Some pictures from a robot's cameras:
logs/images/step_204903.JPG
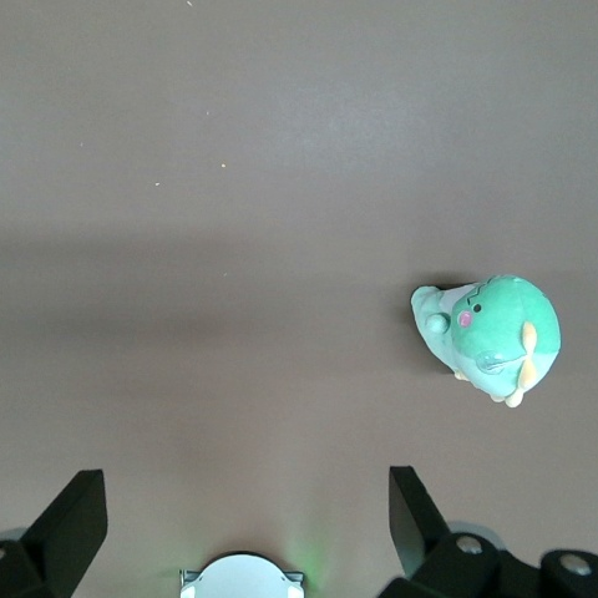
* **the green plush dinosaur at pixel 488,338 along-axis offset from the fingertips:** 11.8 inches.
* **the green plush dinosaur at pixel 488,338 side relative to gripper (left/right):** Right.
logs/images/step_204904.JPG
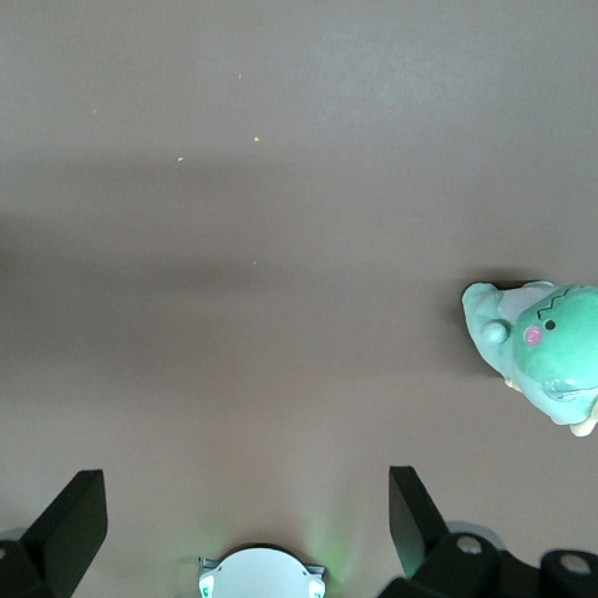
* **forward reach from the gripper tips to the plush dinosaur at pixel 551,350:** 9.4 inches.
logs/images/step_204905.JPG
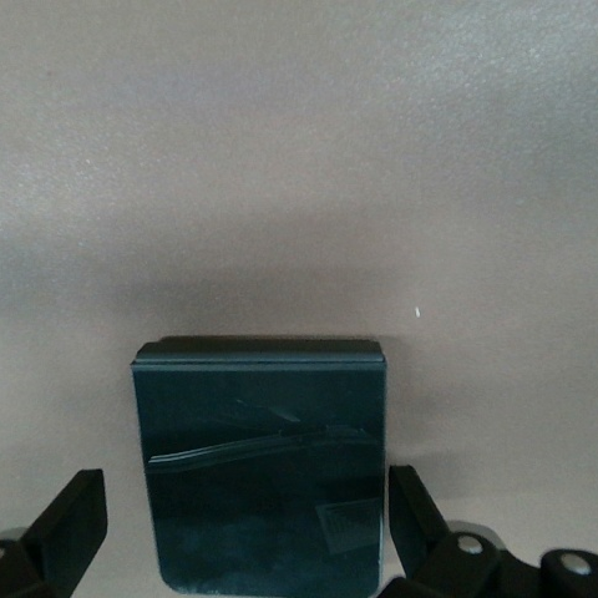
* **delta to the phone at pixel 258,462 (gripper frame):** 0.2 inches right, 0.6 inches up and 1.0 inches back.
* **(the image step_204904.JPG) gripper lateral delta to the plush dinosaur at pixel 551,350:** 9.5 inches right.
